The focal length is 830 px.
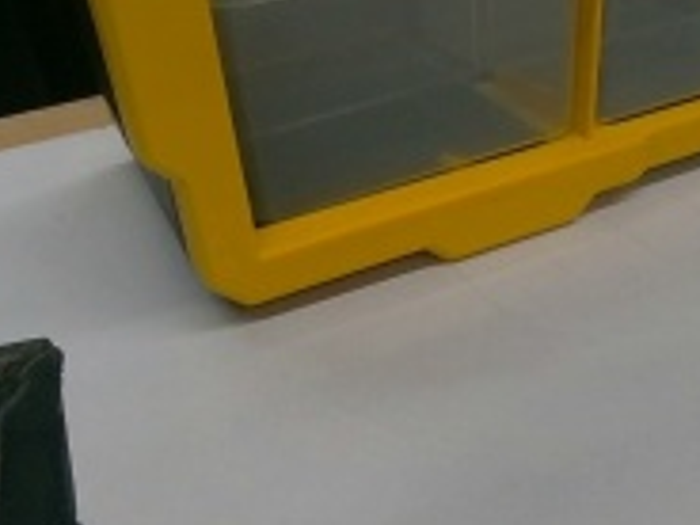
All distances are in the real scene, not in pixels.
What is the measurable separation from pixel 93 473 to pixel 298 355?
65 mm

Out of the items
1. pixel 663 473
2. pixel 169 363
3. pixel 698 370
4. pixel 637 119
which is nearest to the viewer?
pixel 663 473

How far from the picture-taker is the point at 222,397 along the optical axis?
22.7 centimetres

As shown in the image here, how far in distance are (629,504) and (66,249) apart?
0.21m

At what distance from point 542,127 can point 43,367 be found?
0.22m

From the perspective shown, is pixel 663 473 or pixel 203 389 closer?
pixel 663 473

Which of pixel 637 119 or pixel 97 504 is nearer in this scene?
pixel 97 504

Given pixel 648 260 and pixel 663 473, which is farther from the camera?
pixel 648 260

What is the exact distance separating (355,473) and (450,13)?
0.13m

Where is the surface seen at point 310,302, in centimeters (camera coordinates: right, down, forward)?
(-1.2, 1.3, 26.2)

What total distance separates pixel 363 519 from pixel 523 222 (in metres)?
0.13

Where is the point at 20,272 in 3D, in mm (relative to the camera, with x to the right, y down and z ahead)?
(-114, 4, 295)

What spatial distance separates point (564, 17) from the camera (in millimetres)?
259

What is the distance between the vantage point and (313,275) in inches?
9.96

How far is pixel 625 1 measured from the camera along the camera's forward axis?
0.27 m

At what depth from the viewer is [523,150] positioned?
27.7 cm

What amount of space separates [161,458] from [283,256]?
6.9 cm

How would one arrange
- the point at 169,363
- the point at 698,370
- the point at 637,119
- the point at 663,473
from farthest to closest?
1. the point at 637,119
2. the point at 169,363
3. the point at 698,370
4. the point at 663,473

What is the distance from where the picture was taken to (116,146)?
0.38 m

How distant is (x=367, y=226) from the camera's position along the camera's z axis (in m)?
0.25

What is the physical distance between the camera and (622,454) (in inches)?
7.63

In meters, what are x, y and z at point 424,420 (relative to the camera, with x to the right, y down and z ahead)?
(0.019, 0.041, 0.211)

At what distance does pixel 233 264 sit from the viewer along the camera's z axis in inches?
9.52
